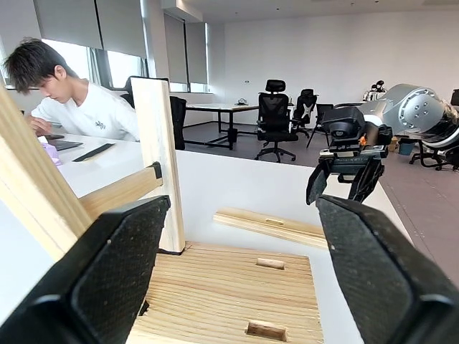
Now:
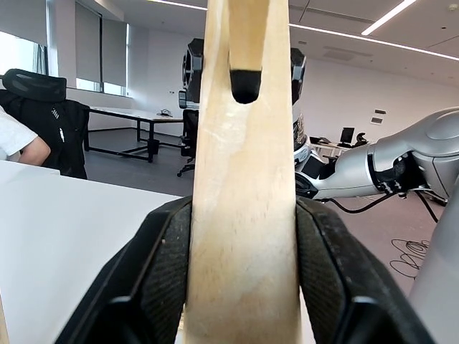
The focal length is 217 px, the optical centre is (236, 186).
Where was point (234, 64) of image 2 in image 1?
moved
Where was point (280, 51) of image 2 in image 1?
moved
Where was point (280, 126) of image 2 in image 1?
moved
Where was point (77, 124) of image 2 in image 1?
[178, 115]
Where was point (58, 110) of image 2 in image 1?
hidden
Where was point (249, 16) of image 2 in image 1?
out of view
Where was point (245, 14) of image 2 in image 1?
out of view
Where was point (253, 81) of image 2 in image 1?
moved
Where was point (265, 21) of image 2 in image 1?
out of view
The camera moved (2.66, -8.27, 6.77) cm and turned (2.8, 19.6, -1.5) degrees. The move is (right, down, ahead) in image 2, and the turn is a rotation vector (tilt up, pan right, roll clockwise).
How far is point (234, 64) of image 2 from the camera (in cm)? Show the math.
Same point in image 1: it moved, so can't triangulate
Estimated depth ≈ 8.3 cm
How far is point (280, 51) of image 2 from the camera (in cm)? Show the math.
Same point in image 1: it moved, so can't triangulate
Estimated depth ≈ 9.8 cm
